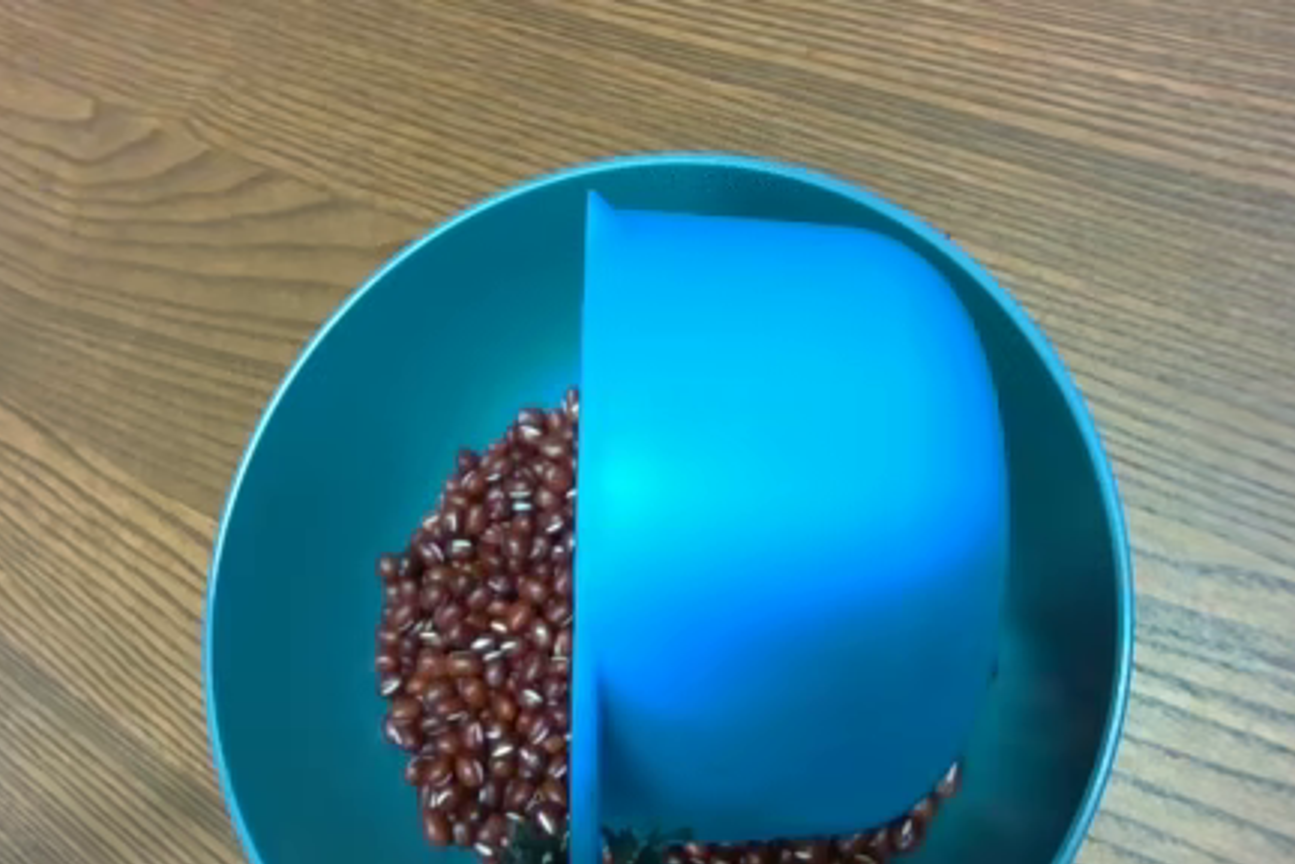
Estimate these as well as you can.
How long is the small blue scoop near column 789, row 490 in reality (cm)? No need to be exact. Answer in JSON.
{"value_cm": 7}
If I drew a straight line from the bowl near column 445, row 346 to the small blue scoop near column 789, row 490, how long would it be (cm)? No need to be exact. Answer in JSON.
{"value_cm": 14}
